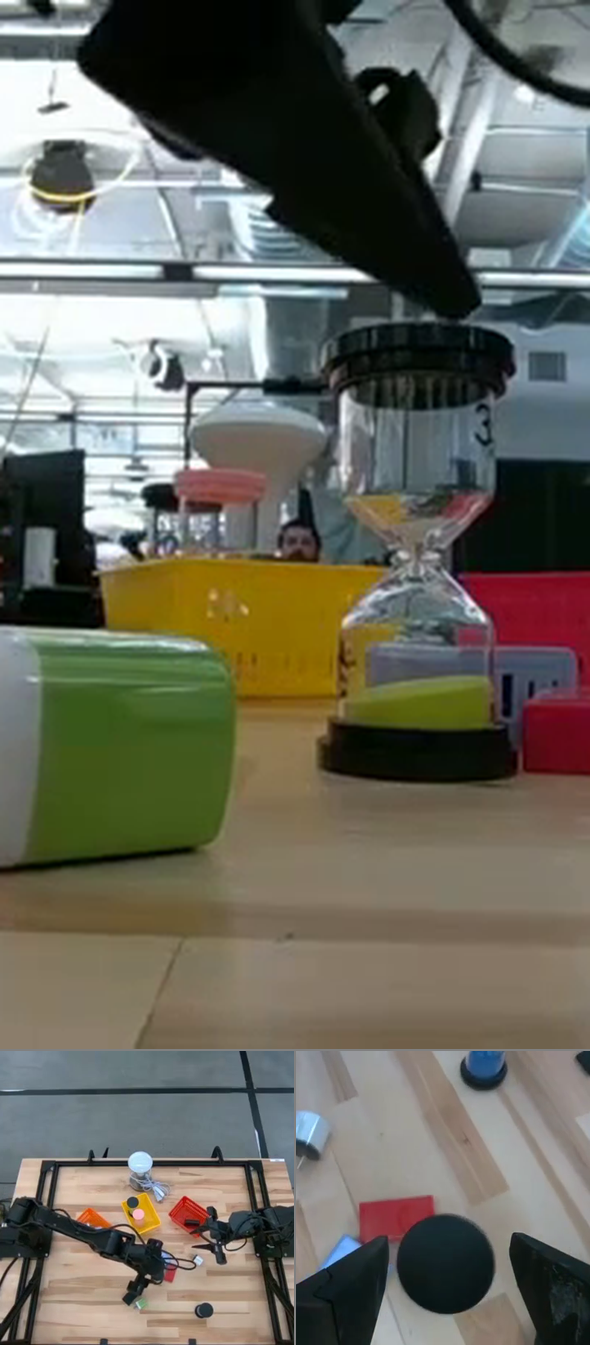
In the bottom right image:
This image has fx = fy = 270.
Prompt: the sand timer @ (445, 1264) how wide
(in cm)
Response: 4.5 cm

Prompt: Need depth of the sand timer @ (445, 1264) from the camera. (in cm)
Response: 12.2 cm

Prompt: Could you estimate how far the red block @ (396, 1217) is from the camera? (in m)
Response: 0.214 m

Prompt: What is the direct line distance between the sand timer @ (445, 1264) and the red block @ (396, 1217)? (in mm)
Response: 99 mm

